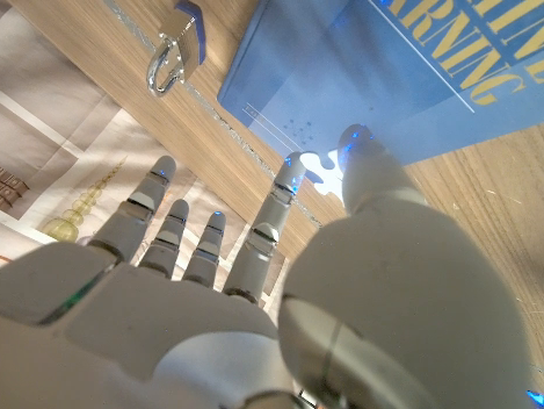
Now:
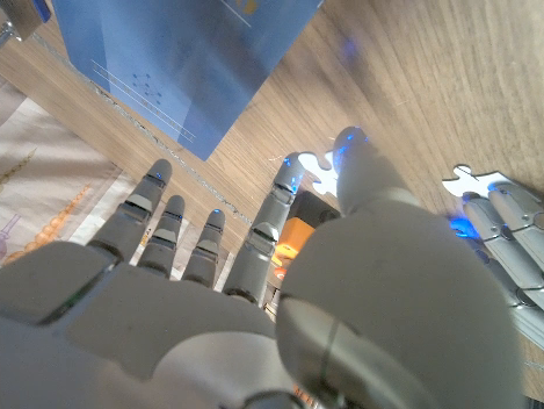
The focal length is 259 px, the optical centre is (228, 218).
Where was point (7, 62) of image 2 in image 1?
[119, 81]
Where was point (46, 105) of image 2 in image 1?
[140, 116]
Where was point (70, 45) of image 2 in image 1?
[228, 90]
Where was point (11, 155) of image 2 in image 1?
[106, 162]
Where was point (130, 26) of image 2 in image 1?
[318, 88]
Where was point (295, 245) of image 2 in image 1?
hidden
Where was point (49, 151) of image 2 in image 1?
[137, 159]
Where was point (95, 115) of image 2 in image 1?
[197, 133]
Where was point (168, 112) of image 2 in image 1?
[310, 151]
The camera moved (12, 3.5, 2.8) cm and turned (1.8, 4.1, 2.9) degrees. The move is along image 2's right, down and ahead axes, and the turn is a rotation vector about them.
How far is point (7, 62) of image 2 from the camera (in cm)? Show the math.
In image 1: (119, 81)
Lens distortion: small, but non-square pixels can throw off triangulation
Depth ≈ 41.0 cm
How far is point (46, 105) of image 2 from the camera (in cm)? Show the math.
In image 1: (140, 116)
Lens distortion: small, but non-square pixels can throw off triangulation
Depth ≈ 48.7 cm
